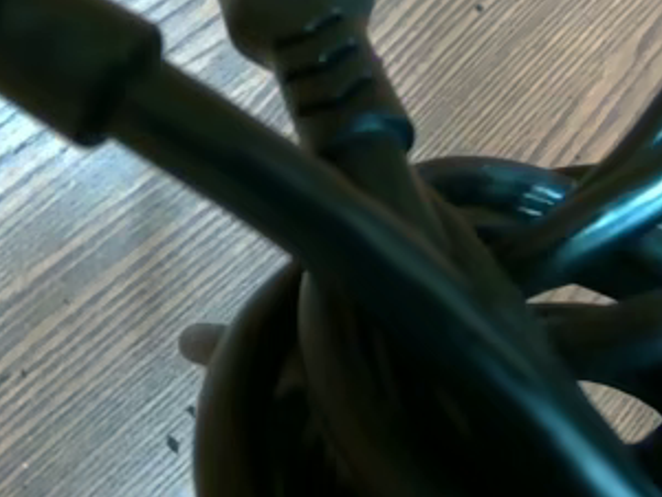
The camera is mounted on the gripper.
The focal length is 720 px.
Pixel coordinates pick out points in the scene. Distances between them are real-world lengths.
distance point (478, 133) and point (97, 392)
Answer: 175mm.
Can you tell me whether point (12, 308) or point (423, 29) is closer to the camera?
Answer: Point (12, 308).
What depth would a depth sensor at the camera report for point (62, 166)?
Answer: 239mm.
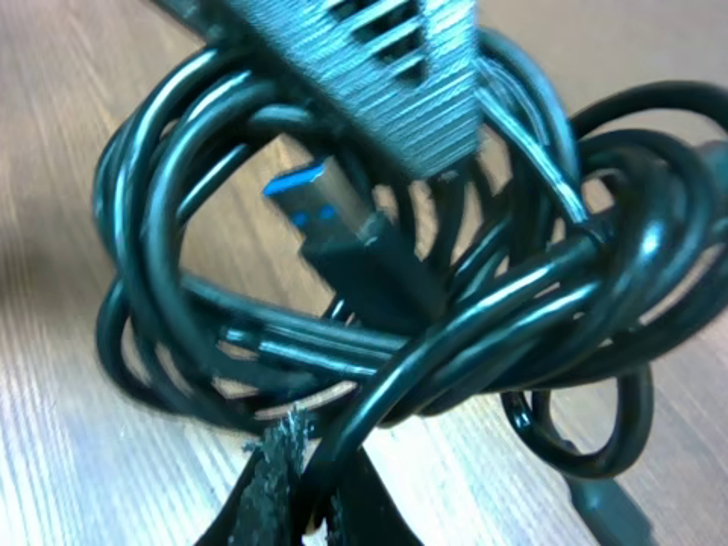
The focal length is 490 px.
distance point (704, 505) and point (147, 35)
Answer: 777mm.
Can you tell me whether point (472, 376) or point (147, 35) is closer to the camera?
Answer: Point (472, 376).
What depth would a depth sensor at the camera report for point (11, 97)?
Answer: 523mm.
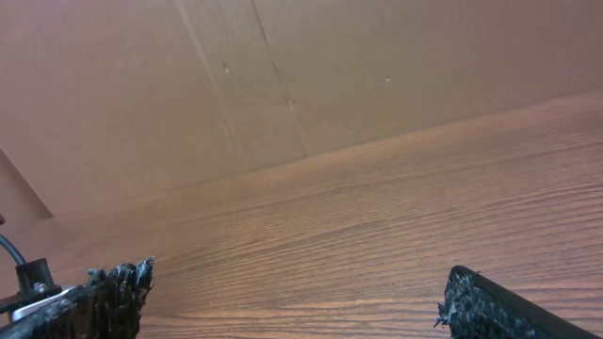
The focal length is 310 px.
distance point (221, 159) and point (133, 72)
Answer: 263mm.
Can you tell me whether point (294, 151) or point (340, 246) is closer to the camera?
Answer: Point (340, 246).
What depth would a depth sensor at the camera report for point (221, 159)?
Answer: 708mm.
